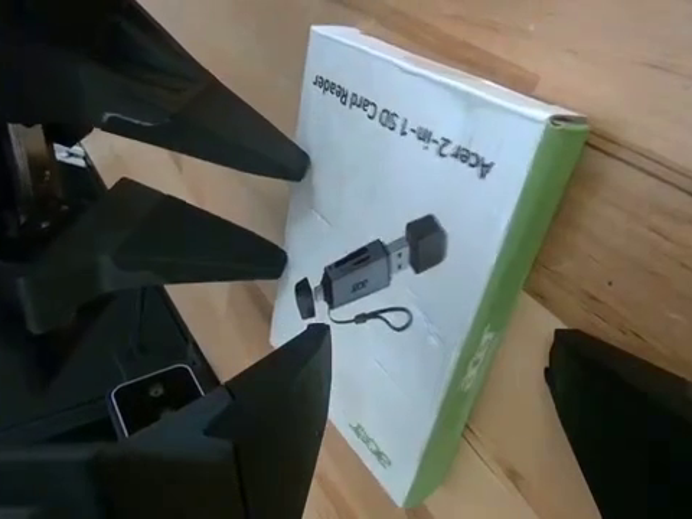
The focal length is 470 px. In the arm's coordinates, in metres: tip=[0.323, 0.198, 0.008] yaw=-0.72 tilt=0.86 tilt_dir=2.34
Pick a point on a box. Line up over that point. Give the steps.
Box: pixel (427, 195)
Going straight down, the gripper lands at: (448, 341)
Gap right in the image ~ -0.009 m
Gap up in the image ~ 0.033 m
Image right, in the arm's axes = (cos(yaw), sin(yaw)) = (cos(-0.72), sin(-0.72)) = (0.752, -0.659)
Image up, in the arm's axes = (-sin(yaw), cos(yaw)) = (0.659, 0.752)
Move = gap right * image right + gap up * image up = -0.009 * (0.752, -0.659) + 0.033 * (0.659, 0.752) = (0.015, 0.031) m
Target = tip + move = (0.323, 0.198) + (0.015, 0.031) = (0.338, 0.229) m
Length of the move = sqrt(0.015**2 + 0.031**2) = 0.034 m
Already lined up (within 0.02 m)? 0.034 >= 0.02, so no
